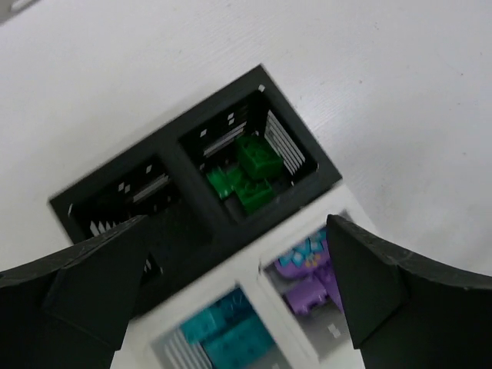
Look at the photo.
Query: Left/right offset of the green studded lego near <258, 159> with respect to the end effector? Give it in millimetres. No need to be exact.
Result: Looks like 16 mm right.
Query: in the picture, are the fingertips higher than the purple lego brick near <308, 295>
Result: Yes.
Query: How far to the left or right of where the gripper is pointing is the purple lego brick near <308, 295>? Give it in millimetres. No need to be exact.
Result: From here, 56 mm right.
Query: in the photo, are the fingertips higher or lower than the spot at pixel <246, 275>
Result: In the photo, the fingertips appear higher than the spot at pixel <246, 275>.
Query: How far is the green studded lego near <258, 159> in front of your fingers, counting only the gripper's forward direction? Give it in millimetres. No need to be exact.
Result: About 122 mm.
